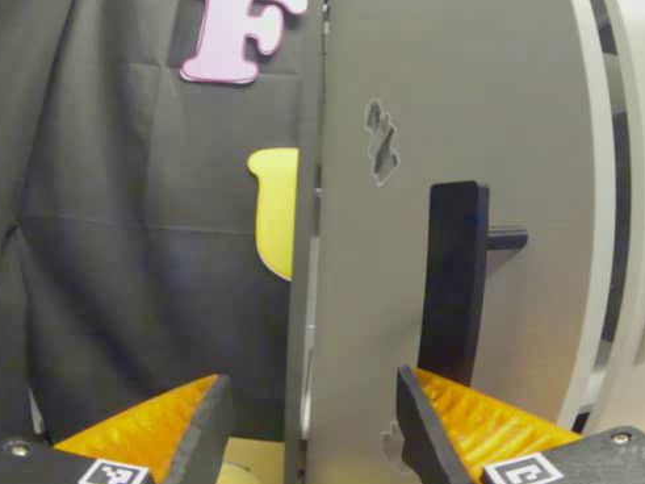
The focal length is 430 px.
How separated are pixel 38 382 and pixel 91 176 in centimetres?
54.7

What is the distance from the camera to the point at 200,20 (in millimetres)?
770

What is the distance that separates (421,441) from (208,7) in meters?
0.962

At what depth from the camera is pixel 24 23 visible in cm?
56.9

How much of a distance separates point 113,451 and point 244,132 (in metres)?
0.792

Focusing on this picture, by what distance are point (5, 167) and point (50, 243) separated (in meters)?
0.201

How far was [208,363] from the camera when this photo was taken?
0.832 m

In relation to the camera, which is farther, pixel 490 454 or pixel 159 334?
pixel 159 334

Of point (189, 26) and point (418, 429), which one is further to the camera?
point (189, 26)

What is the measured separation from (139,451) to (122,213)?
0.777m

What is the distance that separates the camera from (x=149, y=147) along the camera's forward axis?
77.8 centimetres

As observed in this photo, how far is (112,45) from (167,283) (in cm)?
59.2

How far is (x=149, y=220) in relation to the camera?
0.789 m

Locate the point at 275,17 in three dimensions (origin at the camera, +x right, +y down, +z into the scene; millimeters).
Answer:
(-107, -559, 805)

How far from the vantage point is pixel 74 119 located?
0.730 metres

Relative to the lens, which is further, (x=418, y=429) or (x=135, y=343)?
(x=135, y=343)

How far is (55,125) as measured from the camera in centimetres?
71.3

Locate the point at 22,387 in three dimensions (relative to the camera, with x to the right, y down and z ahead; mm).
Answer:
(-620, 394, 683)

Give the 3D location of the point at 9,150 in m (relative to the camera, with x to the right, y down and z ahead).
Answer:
(-0.606, -0.165, 0.632)

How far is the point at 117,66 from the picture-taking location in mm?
745

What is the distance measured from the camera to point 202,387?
5.52 inches
